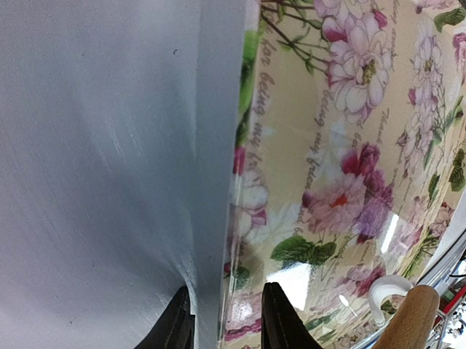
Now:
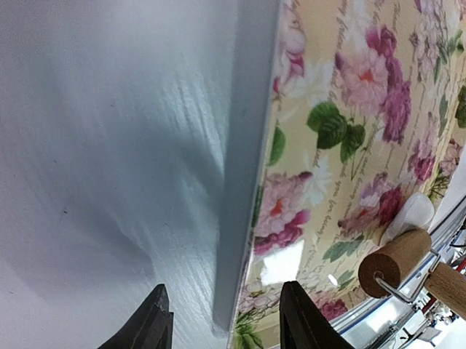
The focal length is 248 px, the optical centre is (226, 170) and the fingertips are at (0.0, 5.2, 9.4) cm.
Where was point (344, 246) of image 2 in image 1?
[320, 319]
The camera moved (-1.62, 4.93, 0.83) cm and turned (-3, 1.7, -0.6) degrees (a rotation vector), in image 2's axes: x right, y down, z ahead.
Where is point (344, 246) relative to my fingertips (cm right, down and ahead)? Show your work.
Match in image 1: (320, 319)
Lens distortion: too large to triangulate
Depth by eye ≈ 14.5 cm
Right of the camera ≈ 7.7 cm
Down from the camera ≈ 5.0 cm
Offset = (right, down, depth) - fingertips = (7.7, 5.0, 14.5) - (0.0, 5.2, 9.4) = (7.7, -0.2, 5.1) cm
Is that point where the fingertips would close? no
